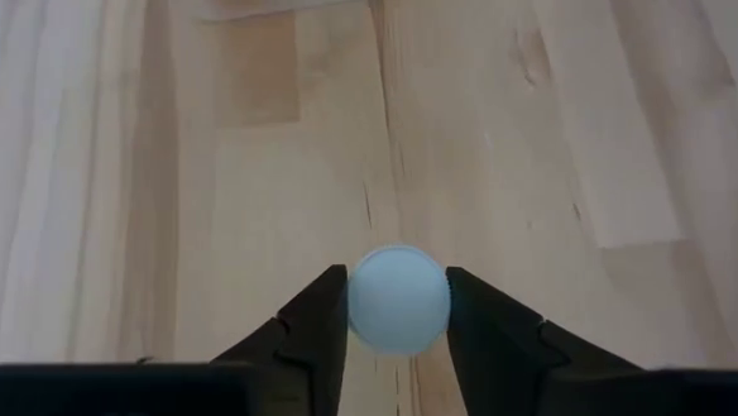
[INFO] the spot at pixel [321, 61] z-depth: 0.231 meters
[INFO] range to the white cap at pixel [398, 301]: 0.097 meters
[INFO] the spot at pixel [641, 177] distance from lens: 0.204 meters
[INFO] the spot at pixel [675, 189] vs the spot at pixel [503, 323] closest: the spot at pixel [503, 323]
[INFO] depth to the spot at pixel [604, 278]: 0.189 meters
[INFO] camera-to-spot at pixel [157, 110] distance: 0.225 meters
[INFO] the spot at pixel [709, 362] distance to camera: 0.176 meters
